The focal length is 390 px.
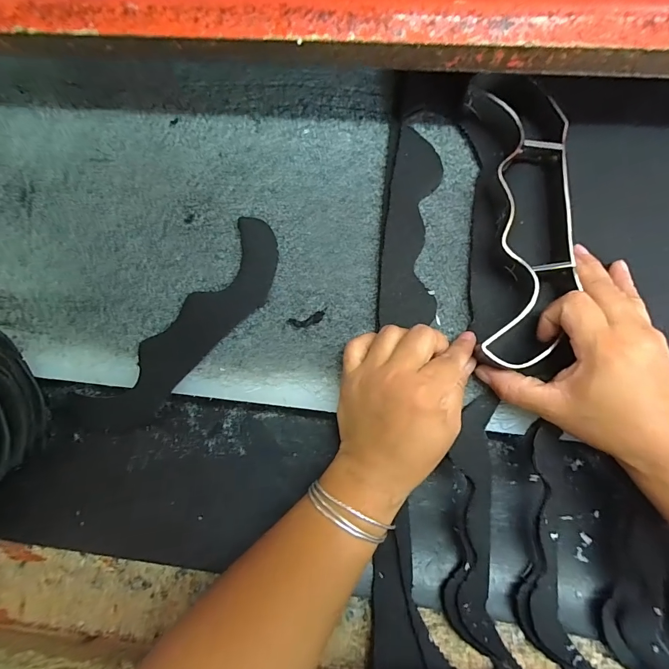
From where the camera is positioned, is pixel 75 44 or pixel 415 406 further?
pixel 75 44

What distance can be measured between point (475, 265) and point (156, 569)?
1.205 ft

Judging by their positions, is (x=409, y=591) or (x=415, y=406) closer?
(x=415, y=406)

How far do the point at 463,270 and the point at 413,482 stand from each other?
17.7cm

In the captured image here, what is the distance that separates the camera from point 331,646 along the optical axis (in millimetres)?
305

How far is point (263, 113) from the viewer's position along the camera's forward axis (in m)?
0.359

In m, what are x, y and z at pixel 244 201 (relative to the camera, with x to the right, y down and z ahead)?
(-0.082, -0.120, 0.350)

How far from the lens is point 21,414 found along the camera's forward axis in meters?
0.308

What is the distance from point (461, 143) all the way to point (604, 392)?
9.29 inches

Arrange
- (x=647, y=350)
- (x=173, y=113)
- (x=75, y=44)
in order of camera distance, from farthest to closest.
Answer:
(x=173, y=113) > (x=75, y=44) > (x=647, y=350)

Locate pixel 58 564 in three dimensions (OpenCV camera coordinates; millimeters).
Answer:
(-234, 195, 329)

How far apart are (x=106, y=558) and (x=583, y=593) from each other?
0.388 meters

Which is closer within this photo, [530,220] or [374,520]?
[374,520]

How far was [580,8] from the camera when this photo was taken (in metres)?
0.254

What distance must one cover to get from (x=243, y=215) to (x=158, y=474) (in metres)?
0.247

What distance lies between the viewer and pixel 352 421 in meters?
0.284

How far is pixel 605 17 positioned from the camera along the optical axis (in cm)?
25.5

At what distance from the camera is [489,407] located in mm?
302

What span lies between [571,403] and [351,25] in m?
0.300

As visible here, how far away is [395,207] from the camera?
1.075 feet

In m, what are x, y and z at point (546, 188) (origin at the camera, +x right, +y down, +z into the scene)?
(0.173, -0.119, 0.316)

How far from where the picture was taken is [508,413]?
1.009 ft

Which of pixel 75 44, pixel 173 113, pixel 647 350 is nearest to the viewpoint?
pixel 647 350
